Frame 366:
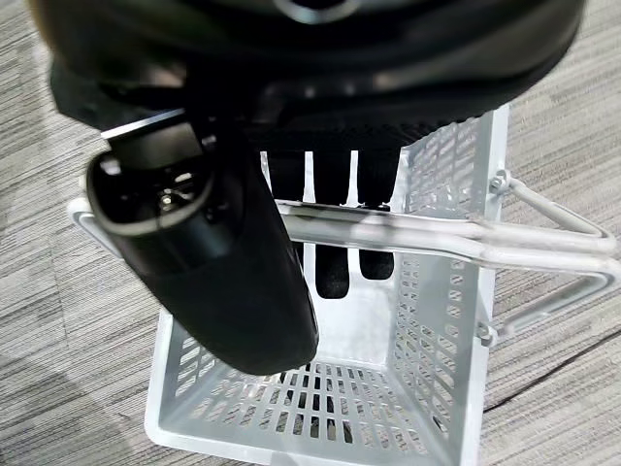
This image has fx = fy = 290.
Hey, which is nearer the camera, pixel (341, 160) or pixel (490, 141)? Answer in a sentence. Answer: For pixel (341, 160) versus pixel (490, 141), closer to the camera is pixel (341, 160).
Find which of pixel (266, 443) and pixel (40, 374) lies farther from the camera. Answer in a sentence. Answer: In terms of distance to the camera, between pixel (266, 443) and pixel (40, 374) the larger belongs to pixel (40, 374).
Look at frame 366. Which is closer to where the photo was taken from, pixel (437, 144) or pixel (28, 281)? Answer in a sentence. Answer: For pixel (437, 144) versus pixel (28, 281), closer to the camera is pixel (437, 144).
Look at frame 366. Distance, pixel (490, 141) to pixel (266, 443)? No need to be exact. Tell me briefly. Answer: The straight-line distance between pixel (490, 141) and pixel (266, 443) is 295 millimeters.
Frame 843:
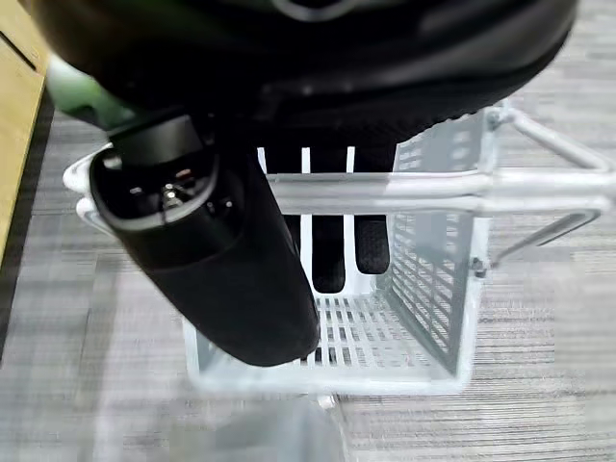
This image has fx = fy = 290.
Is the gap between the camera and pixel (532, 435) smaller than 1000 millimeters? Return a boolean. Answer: true
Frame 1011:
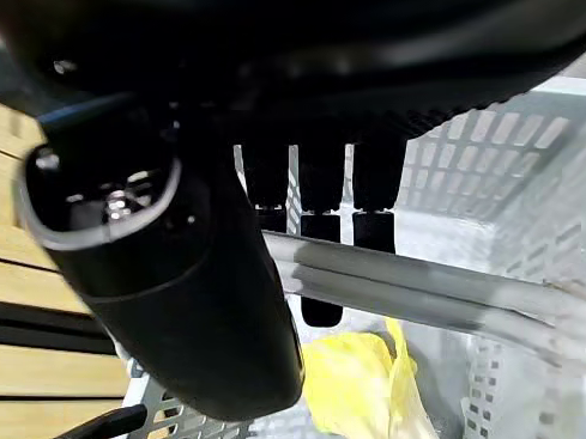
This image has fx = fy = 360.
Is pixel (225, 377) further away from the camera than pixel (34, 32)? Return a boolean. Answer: true
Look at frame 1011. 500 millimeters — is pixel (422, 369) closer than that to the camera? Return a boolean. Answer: true
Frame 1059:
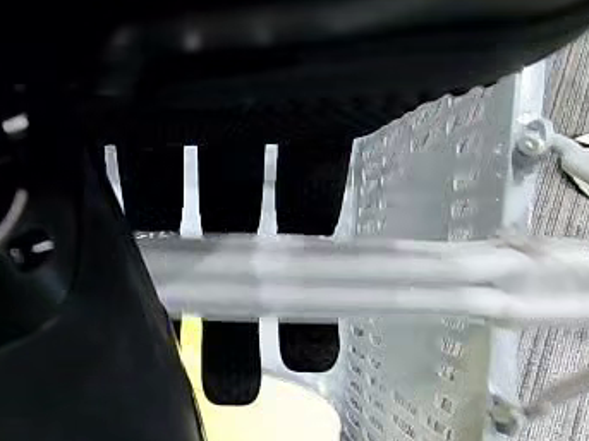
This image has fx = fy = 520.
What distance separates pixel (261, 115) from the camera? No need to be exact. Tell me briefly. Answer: The range from the camera to pixel (261, 115) is 72 millimeters.
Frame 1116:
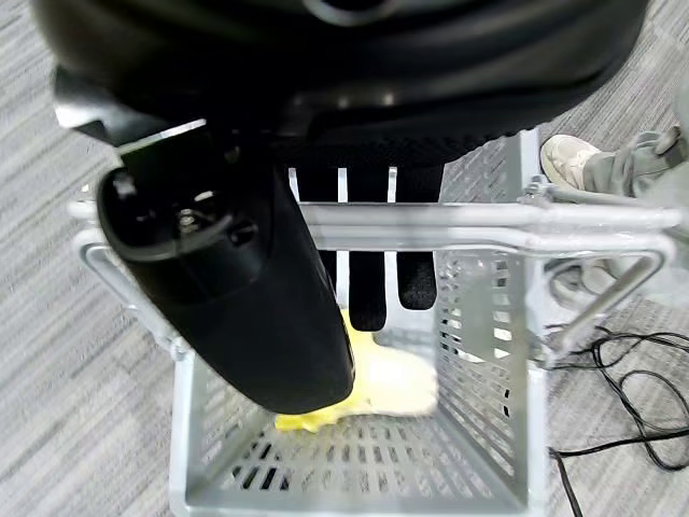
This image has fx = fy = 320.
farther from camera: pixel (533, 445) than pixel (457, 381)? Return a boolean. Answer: false
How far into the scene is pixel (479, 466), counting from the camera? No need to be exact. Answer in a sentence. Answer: The distance between the camera and pixel (479, 466) comes out to 271 millimeters.
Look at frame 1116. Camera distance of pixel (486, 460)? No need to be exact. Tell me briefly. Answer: The depth of pixel (486, 460) is 276 millimeters.
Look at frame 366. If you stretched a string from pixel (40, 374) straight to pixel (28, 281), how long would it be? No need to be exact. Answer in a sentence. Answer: The real-world distance between pixel (40, 374) and pixel (28, 281) is approximately 190 millimeters.
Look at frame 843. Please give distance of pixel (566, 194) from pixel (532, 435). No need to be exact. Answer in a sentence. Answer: The direct distance between pixel (566, 194) and pixel (532, 435) works out to 688 millimeters.
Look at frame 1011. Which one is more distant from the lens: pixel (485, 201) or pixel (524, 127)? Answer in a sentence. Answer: As for pixel (485, 201) and pixel (524, 127), the farther away is pixel (485, 201).
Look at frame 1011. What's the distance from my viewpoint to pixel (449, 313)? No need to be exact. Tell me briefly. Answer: Pixel (449, 313) is at a depth of 118 millimeters.
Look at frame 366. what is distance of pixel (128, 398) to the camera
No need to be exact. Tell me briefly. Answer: The camera sees pixel (128, 398) at a depth of 567 millimeters.
